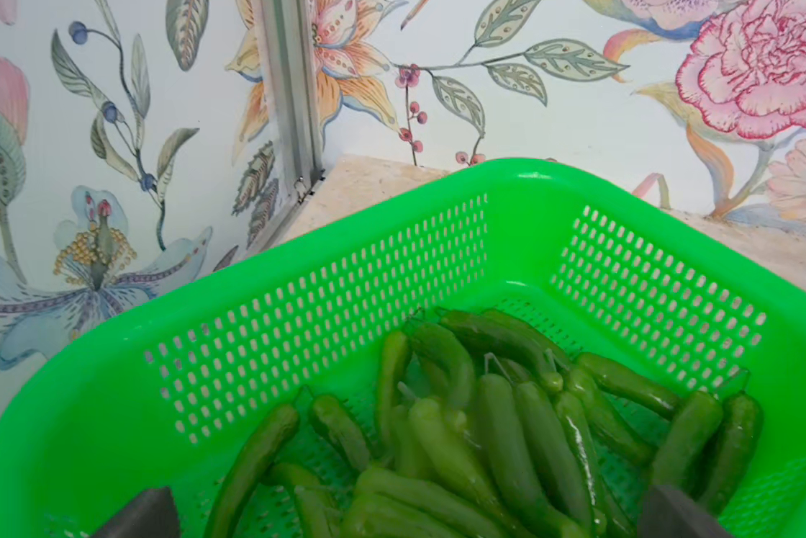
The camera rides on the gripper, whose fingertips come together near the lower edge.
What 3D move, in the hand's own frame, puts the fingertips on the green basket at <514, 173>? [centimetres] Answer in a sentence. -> Measured from the fingertips in the gripper frame, the green basket at <514, 173> lies 7.7 cm right, 3.2 cm down and 28.4 cm forward.
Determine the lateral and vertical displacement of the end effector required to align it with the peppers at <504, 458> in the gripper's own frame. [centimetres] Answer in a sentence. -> In the gripper frame, pointing the fingers straight at the peppers at <504, 458> calls for a shift of 4.2 cm right and 9.4 cm down.
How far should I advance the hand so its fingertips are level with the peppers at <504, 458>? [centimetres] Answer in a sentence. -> The forward offset of the peppers at <504, 458> from the gripper's fingertips along the gripper's pointing direction is 9.4 cm.
